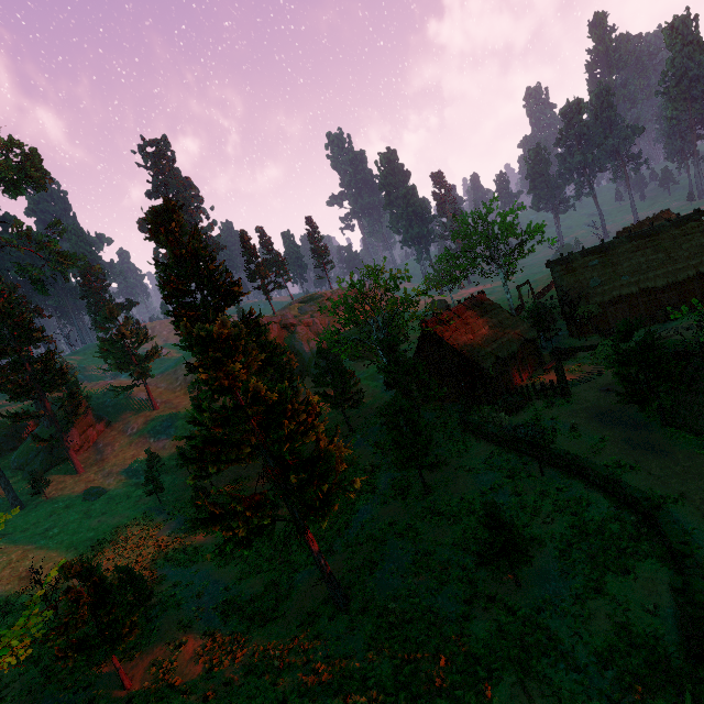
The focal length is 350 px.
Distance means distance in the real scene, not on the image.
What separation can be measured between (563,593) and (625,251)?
34227mm

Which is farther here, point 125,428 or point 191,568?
point 125,428

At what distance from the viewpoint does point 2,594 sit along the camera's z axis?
2580 centimetres

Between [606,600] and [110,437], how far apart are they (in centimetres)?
5628

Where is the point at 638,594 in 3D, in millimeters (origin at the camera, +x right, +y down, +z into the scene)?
(9451, 8000, 11609)

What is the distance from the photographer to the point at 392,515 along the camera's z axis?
801 inches

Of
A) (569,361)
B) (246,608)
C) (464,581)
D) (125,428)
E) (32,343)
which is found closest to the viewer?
(464,581)

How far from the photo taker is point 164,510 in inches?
1276

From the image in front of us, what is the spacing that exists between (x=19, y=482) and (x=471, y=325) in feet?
182

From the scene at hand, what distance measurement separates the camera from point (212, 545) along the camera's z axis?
26969mm

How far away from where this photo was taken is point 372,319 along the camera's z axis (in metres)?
32.7

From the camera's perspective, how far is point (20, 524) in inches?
1345

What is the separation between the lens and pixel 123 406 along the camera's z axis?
183 feet

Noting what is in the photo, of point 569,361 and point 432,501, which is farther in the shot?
point 569,361

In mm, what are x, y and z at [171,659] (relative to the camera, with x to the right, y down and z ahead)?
(-8362, 14207, 16266)

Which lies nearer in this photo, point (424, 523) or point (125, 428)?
point (424, 523)

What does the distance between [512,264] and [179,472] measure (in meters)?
46.3

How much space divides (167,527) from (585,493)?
3074cm

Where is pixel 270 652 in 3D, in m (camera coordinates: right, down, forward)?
(-3.49, 12.80, 14.98)

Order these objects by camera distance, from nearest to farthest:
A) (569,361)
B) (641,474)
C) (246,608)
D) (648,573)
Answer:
(648,573)
(641,474)
(246,608)
(569,361)

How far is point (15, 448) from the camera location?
48719 millimetres

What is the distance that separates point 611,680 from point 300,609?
1236 centimetres

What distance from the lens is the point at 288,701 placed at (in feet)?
40.4
